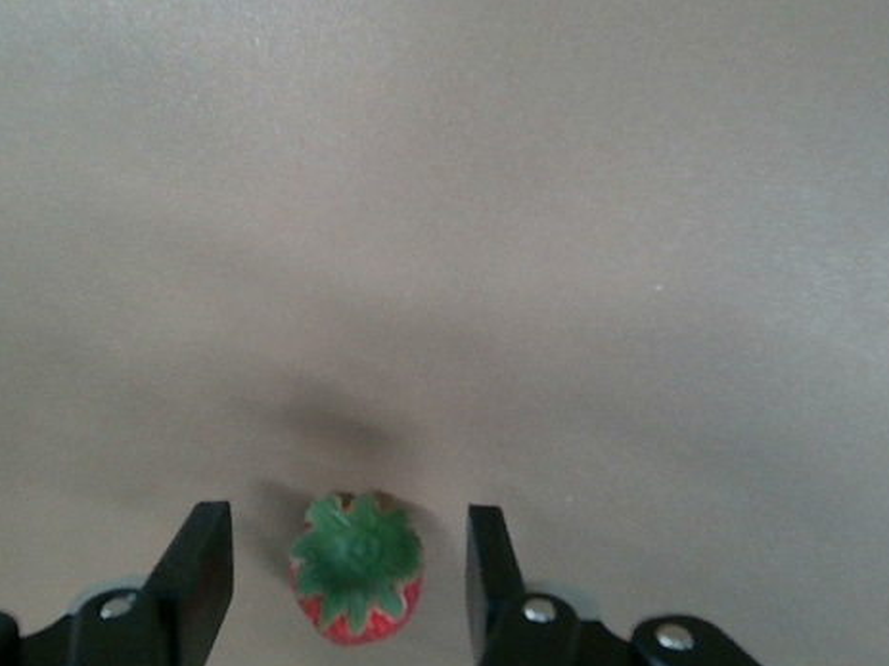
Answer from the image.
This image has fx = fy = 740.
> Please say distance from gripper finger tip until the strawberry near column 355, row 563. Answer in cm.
Something like 0.4 centimetres.
